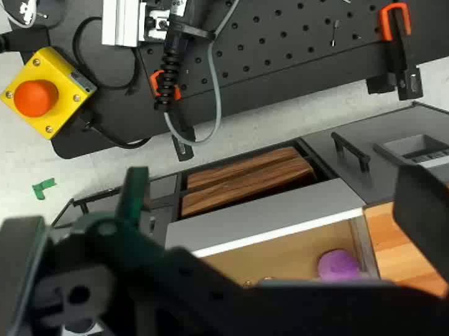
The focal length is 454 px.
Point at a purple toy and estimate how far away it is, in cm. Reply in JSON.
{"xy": [337, 264], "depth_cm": 82.3}
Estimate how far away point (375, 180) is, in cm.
85.6
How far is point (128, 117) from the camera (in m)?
0.64
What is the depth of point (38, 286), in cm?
9.8
